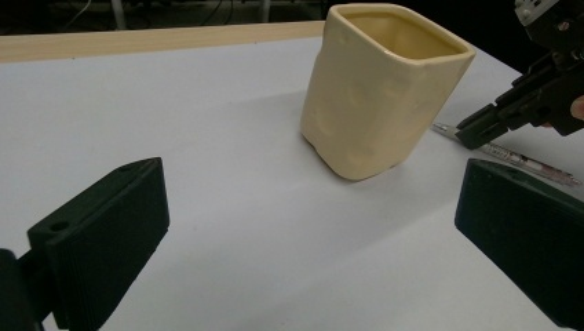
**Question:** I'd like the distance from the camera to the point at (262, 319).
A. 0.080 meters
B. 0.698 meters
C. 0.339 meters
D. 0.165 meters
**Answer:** D

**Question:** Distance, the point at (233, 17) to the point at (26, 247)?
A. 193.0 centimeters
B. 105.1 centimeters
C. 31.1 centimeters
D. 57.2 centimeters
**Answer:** A

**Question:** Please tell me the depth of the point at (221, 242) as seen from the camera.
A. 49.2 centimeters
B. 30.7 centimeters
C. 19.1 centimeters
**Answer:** C

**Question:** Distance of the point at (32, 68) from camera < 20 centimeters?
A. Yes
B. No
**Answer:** B

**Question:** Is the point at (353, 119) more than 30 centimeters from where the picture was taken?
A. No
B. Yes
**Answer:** A

